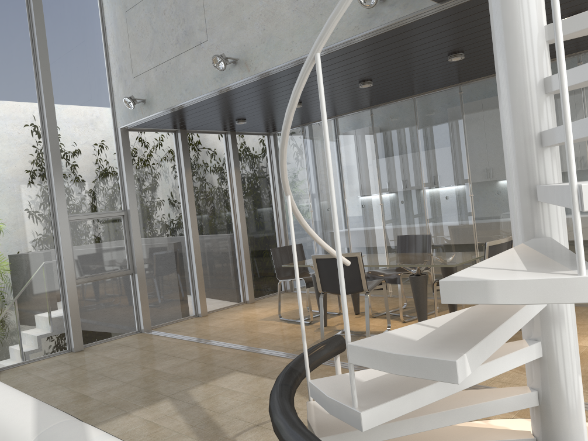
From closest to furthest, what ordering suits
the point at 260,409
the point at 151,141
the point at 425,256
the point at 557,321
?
the point at 557,321, the point at 260,409, the point at 425,256, the point at 151,141

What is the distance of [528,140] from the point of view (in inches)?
77.4

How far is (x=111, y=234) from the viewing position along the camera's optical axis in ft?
21.9

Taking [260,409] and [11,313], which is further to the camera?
[11,313]

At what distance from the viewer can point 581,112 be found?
5.44m

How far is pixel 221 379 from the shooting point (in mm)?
4524

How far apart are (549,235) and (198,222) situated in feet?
20.2

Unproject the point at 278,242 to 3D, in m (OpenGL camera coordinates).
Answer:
(-0.26, -0.37, -8.78)

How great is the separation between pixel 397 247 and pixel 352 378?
5.11 metres

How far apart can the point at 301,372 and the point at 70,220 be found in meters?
4.85

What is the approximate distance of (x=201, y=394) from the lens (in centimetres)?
419

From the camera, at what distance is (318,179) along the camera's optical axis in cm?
807

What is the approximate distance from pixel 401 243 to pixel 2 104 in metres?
4.94

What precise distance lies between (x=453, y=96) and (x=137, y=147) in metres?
4.18

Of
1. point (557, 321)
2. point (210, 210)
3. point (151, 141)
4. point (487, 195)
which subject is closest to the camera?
point (557, 321)

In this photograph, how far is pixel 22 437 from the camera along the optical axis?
6.37 feet

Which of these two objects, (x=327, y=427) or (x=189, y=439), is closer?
(x=327, y=427)

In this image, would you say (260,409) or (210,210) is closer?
(260,409)

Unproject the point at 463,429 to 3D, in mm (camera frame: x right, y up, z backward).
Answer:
(722, -889, -2206)

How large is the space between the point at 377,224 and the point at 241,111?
8.15ft

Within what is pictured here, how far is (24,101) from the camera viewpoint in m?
6.01

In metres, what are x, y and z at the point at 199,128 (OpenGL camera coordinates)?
(-1.36, 1.32, -7.45)

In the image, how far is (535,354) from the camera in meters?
1.98
